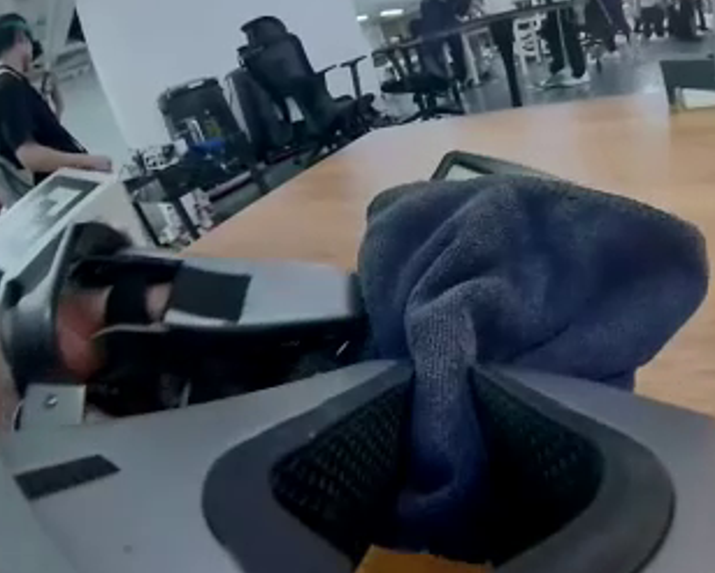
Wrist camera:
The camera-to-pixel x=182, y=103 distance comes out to two hundred seventy-eight centimetres.
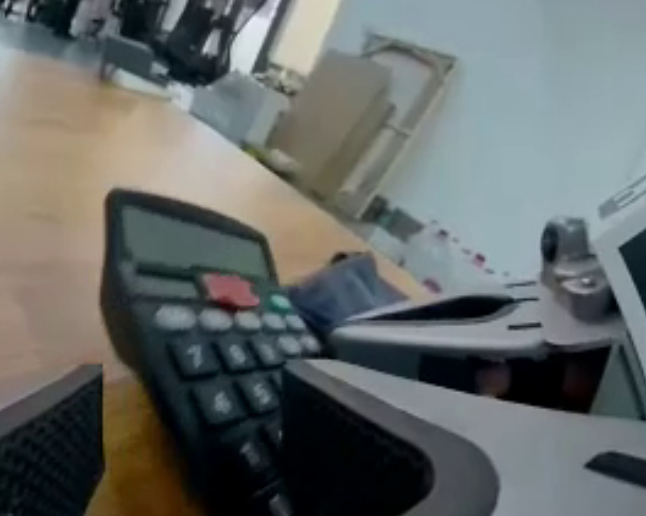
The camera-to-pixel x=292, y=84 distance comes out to three hundred seven centimetres.
